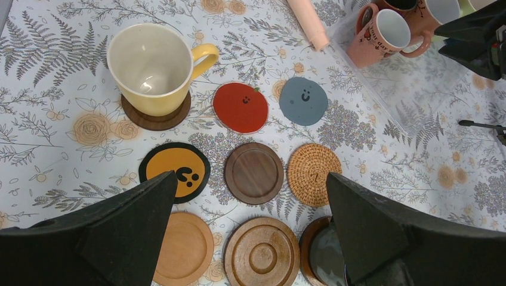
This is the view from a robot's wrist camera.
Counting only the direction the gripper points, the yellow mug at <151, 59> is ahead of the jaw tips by 0.20 m.
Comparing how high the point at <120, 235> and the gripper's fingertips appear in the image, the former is lower.
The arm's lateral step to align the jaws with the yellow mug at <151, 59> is 0.12 m left.
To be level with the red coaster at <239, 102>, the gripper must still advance 0.22 m.
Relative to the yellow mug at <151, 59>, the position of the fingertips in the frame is lower.
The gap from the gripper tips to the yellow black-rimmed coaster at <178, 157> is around 0.22 m.
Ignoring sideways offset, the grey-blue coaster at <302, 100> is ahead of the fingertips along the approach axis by 0.25 m.
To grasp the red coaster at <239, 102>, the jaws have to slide left.
